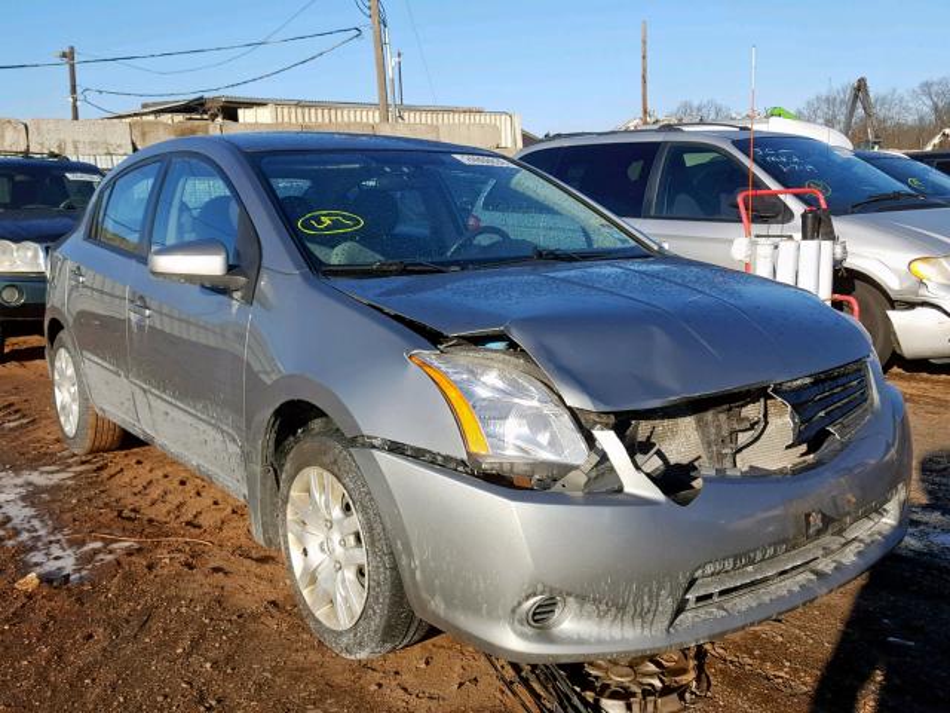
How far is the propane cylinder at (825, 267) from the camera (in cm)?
590.2
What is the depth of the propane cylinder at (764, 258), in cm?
599.6
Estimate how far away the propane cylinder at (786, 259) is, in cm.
587.5
